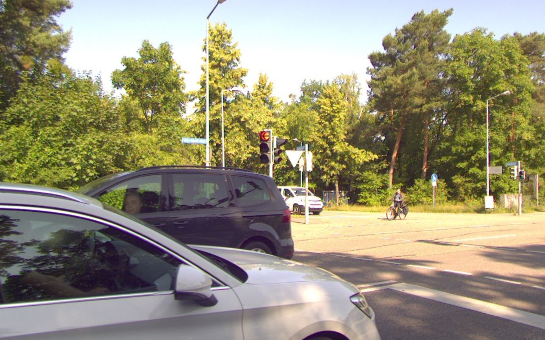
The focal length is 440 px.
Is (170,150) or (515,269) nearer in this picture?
(515,269)

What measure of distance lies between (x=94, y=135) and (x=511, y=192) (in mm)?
33077

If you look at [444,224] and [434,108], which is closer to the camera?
[444,224]

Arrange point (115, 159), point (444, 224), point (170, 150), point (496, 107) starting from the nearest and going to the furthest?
point (444, 224), point (115, 159), point (170, 150), point (496, 107)

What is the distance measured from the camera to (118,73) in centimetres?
2911

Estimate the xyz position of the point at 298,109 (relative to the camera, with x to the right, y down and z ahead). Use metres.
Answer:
(2.91, -6.92, 52.41)

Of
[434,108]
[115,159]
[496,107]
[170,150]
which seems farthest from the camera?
[434,108]

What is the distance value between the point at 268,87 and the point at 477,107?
20416mm

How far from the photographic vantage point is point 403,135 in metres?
49.6

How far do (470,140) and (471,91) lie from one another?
4489 mm

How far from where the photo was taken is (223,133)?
30678 mm

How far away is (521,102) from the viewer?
1514 inches

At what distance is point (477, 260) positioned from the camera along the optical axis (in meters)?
8.73

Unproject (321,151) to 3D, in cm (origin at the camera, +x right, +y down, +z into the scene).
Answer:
(428, -159, 3966)

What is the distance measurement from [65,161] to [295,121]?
1430 inches

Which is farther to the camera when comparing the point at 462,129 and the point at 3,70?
the point at 462,129

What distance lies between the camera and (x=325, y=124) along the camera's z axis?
3939 cm

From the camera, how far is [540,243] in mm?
11468

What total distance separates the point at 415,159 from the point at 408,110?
200 inches

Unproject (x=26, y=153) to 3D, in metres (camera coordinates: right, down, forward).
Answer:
(-8.45, -0.56, 14.40)

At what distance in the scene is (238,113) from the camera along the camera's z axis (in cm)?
3070

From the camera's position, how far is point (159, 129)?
22.5 meters

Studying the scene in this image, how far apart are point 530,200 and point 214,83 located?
28.4 m
